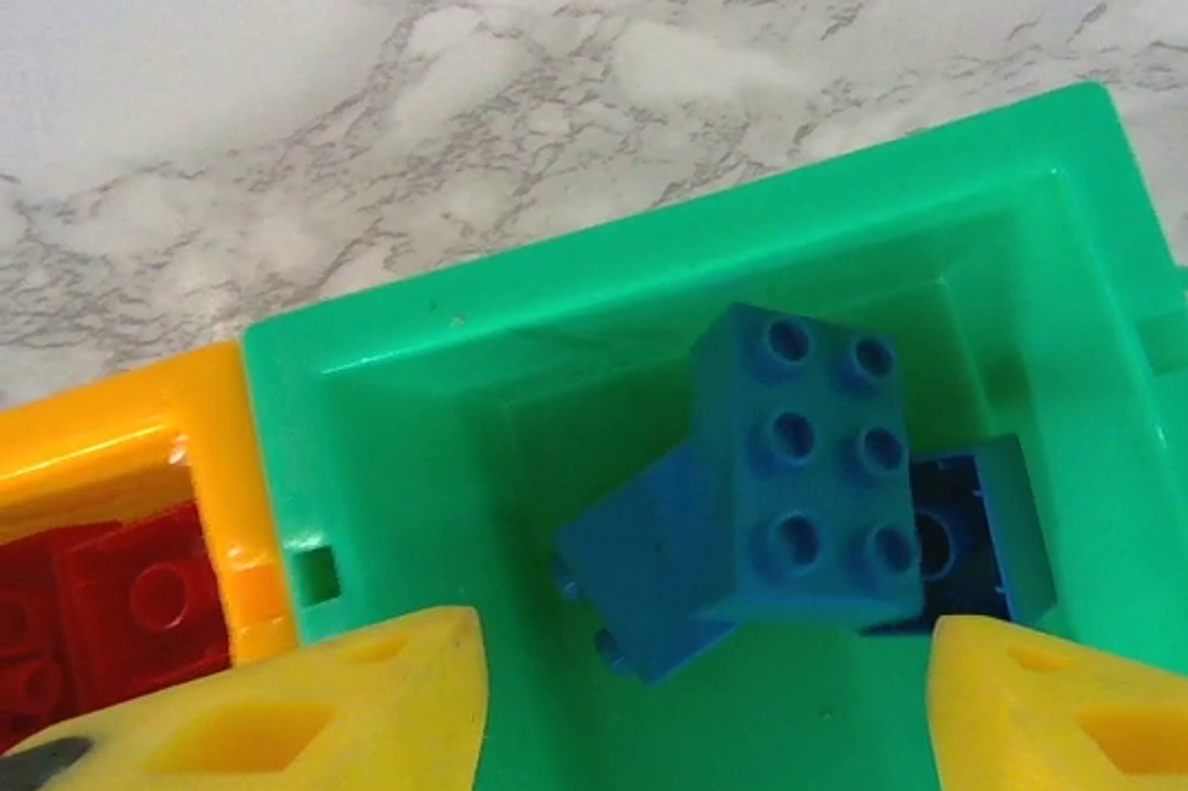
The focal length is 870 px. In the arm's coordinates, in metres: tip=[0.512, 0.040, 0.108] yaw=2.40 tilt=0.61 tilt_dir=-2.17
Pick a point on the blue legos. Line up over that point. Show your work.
Blue legos: pixel (798, 471)
Spot straight below the gripper: (732, 608)
Gap right in the picture ≈ 0.010 m
Gap up in the picture ≈ 0.020 m
Picture right, in the arm's axes = (cos(yaw), sin(yaw)) = (cos(2.40), sin(2.40)) = (-0.737, 0.675)
Picture up, in the arm's axes = (-sin(yaw), cos(yaw)) = (-0.675, -0.737)
Move = gap right × picture right + gap up × picture up = 0.010 × (-0.737, 0.675) + 0.020 × (-0.675, -0.737) = (-0.021, -0.008) m
Goal = tip + move = (0.512, 0.040) + (-0.021, -0.008) = (0.491, 0.032) m
Distance to move = √((-0.021)² + (-0.008)²) = 0.022 m
Lined up already (within 0.02 m)? 0.022 ≥ 0.02, so no
